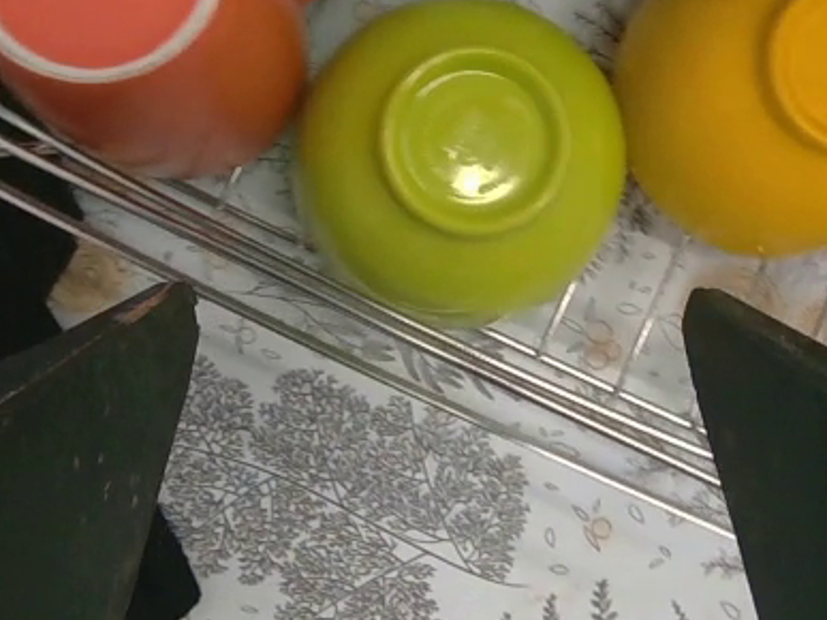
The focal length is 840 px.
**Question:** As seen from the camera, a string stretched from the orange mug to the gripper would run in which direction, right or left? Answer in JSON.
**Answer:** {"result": "right"}

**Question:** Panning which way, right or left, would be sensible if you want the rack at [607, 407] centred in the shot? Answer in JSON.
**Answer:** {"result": "right"}

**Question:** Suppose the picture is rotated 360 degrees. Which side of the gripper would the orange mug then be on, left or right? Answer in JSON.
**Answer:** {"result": "left"}

